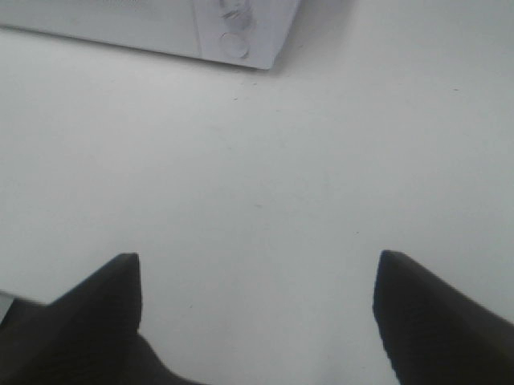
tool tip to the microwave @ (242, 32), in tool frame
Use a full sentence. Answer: The hand-frame displacement from the fingertips to the microwave is 9 mm to the left, 62 mm up and 387 mm forward.
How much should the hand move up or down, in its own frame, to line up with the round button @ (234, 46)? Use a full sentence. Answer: In tool coordinates, the vertical delta from the gripper's pointing axis to the round button @ (234, 46) is 47 mm up.
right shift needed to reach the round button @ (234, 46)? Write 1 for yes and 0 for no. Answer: 0
